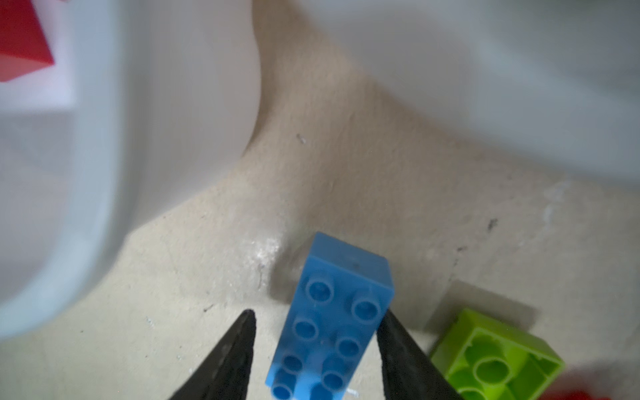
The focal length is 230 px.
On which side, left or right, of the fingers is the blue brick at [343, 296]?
right
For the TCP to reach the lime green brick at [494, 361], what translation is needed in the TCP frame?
0.069 m to the right, 0.004 m down, 0.012 m back
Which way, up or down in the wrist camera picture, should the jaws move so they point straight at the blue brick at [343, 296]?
up
